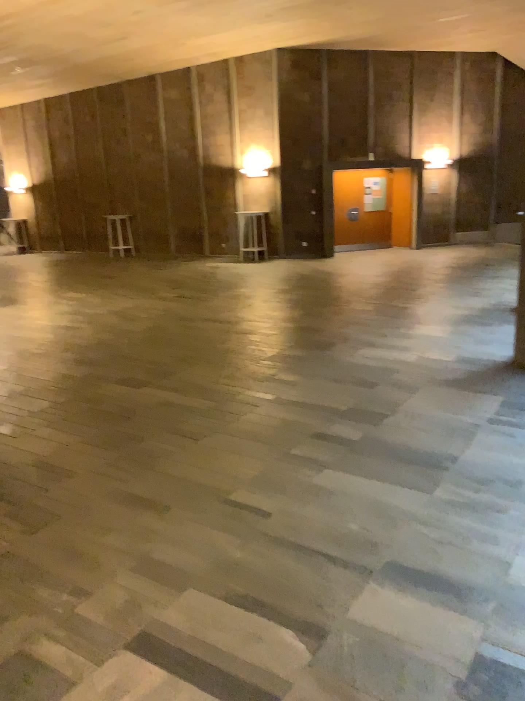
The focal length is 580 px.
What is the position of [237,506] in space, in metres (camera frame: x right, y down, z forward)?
(-0.12, 0.82, 2.92)

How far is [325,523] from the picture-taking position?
2736 millimetres

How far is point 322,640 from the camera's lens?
2.01 metres

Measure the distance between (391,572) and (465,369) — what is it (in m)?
2.90

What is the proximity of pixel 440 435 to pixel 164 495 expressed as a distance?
5.77 feet

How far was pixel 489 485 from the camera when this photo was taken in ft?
9.91

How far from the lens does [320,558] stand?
8.11 ft

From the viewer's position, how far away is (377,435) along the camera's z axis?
369 centimetres

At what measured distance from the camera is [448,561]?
2.41m

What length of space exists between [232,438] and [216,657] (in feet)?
6.08

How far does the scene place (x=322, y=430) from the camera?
3818 millimetres

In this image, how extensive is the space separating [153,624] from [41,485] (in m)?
1.40

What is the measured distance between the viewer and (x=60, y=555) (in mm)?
2559

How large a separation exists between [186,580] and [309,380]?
2599 millimetres

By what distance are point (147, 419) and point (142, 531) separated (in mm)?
1465

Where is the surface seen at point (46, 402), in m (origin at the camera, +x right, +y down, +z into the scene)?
(-1.67, 0.47, 4.53)

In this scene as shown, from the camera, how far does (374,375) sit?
15.9 feet

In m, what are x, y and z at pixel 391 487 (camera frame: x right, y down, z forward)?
(0.68, 0.76, 3.04)
